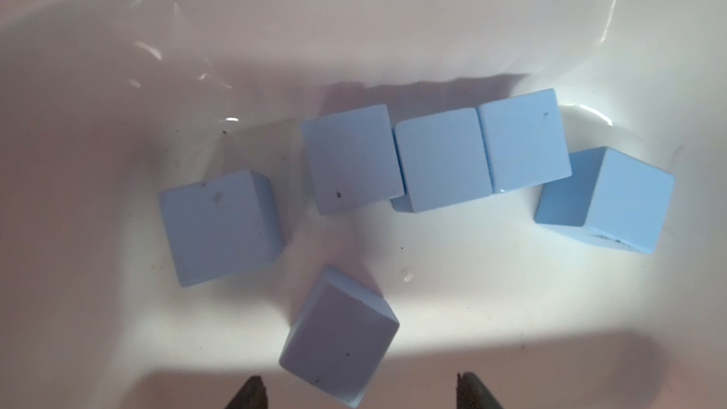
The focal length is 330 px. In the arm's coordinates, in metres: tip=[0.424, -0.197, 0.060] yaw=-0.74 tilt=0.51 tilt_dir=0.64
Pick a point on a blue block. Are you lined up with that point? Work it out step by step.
Blue block: pixel (337, 335)
Where the gripper would land: (357, 368)
Gap right in the picture ~ -0.006 m
Gap up in the picture ~ 0.011 m
Picture right, in the arm's axes = (cos(yaw), sin(yaw)) = (cos(-0.74), sin(-0.74)) = (0.738, -0.674)
Picture up, in the arm's axes = (-sin(yaw), cos(yaw)) = (0.674, 0.738)
Move = gap right * picture right + gap up * picture up = -0.006 * (0.738, -0.674) + 0.011 * (0.674, 0.738) = (0.003, 0.012) m
New position = tip + move = (0.424, -0.197) + (0.003, 0.012) = (0.427, -0.185) m
Length of the move = sqrt(0.003**2 + 0.012**2) = 0.012 m
Lined up (within 0.02 m)? 0.012 < 0.02, so yes
